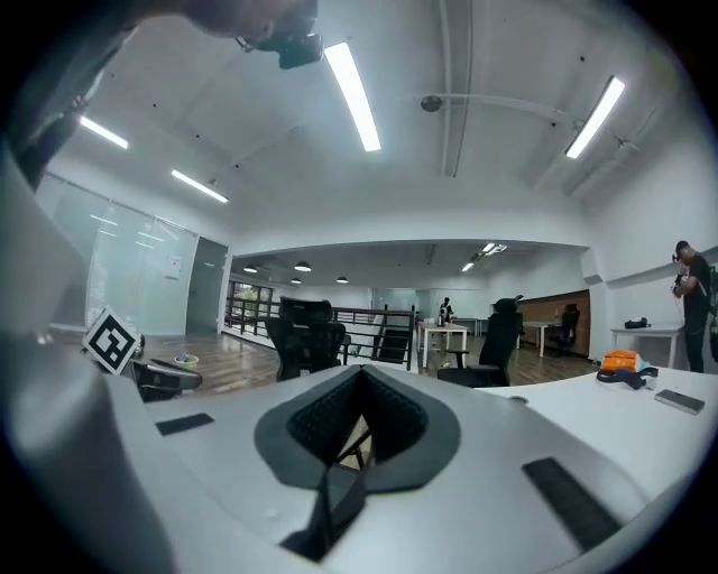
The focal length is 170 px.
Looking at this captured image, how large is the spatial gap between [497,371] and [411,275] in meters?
3.80

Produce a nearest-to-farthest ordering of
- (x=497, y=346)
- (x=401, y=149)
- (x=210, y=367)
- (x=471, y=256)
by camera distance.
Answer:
(x=497, y=346) < (x=210, y=367) < (x=401, y=149) < (x=471, y=256)

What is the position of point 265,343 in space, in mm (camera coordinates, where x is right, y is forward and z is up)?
(-2136, 3386, -1346)

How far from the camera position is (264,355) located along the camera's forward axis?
111.48 inches

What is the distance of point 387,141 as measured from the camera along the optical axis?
2.26 meters

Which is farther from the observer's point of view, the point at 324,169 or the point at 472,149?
the point at 324,169

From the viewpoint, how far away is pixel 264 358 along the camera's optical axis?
2.71 m

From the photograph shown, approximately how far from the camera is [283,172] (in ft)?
9.92

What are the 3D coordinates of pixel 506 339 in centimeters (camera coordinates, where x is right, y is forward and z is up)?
(123.1, 114.4, -47.3)

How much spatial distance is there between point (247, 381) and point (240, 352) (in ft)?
4.52

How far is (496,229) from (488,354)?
2.16m

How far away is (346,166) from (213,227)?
12.720ft

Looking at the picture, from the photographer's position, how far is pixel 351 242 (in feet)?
10.07

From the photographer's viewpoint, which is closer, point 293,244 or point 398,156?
point 398,156

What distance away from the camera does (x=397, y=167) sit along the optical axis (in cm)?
279.4

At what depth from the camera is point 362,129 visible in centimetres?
149.2

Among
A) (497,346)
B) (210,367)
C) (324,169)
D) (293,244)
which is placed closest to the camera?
(497,346)

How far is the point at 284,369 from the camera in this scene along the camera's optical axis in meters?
1.14

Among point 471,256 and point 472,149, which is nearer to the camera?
point 472,149

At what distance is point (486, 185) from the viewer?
2.46 meters

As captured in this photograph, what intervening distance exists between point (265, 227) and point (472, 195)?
4.63 meters

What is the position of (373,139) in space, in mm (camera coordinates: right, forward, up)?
(137, 1621, 1667)

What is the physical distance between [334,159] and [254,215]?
9.404ft
